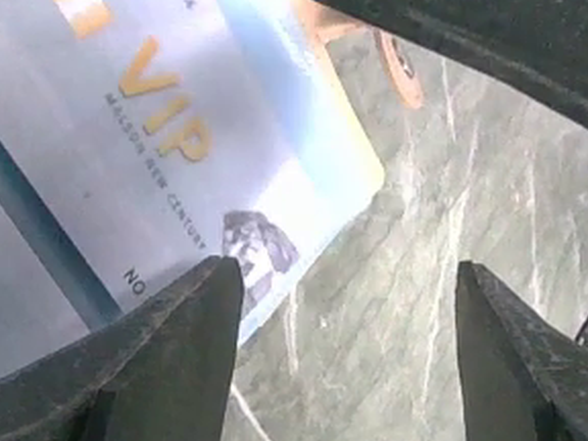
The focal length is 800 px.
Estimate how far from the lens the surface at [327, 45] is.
0.21 m
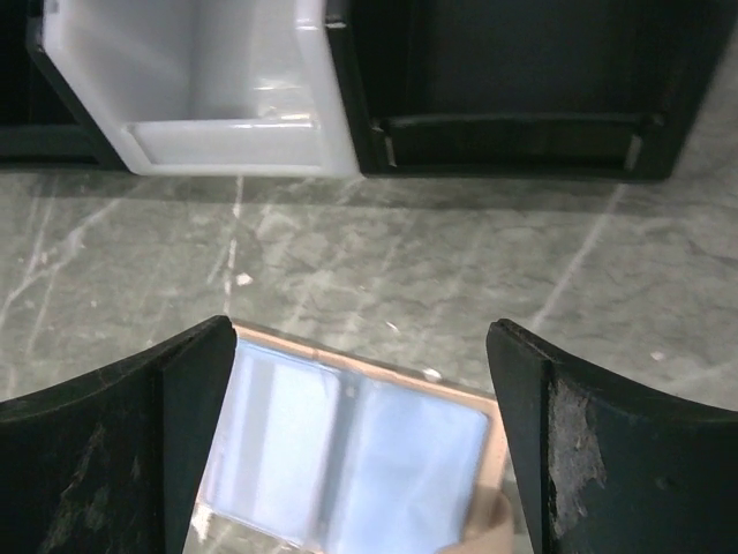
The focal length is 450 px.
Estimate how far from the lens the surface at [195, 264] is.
0.25 m
